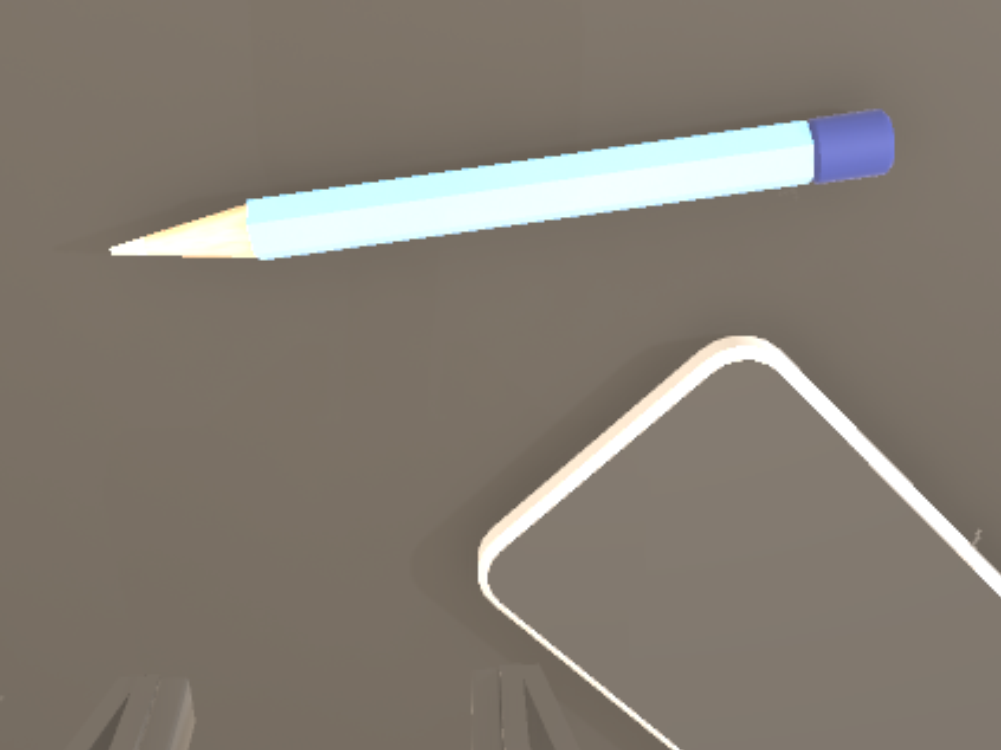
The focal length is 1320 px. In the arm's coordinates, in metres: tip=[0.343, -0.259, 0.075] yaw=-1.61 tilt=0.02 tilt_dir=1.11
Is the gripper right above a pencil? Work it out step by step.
Pencil: at (538, 190)
Spot straight below the gripper: (412, 132)
Gap right in the picture ~ 0.021 m
Gap up in the picture ~ -0.007 m
Picture right, in the arm's axes = (cos(yaw), sin(yaw)) = (cos(-1.61), sin(-1.61)) = (-0.039, -0.999)
Picture up, in the arm's axes = (-sin(yaw), cos(yaw)) = (0.999, -0.039)
Move = gap right * picture right + gap up * picture up = 0.021 * (-0.039, -0.999) + (-0.007) * (0.999, -0.039) = (-0.008, -0.021) m
New position = tip + move = (0.343, -0.259) + (-0.008, -0.021) = (0.335, -0.280) m
Distance to move = sqrt((-0.008)**2 + (-0.021)**2) = 0.022 m
Lined up (within 0.02 m)? 0.022 >= 0.02, so no
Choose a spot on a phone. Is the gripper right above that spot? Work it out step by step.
Phone: at (822, 644)
Spot straight below the gripper: (412, 132)
Gap right in the picture ~ 0.081 m
Gap up in the picture ~ -0.105 m
Picture right, in the arm's axes = (cos(yaw), sin(yaw)) = (cos(-1.61), sin(-1.61)) = (-0.039, -0.999)
Picture up, in the arm's axes = (-sin(yaw), cos(yaw)) = (0.999, -0.039)
Move = gap right * picture right + gap up * picture up = 0.081 * (-0.039, -0.999) + (-0.105) * (0.999, -0.039) = (-0.108, -0.077) m
New position = tip + move = (0.343, -0.259) + (-0.108, -0.077) = (0.235, -0.336) m
Distance to move = sqrt((-0.108)**2 + (-0.077)**2) = 0.133 m
Lined up (within 0.02 m)? 0.133 >= 0.02, so no
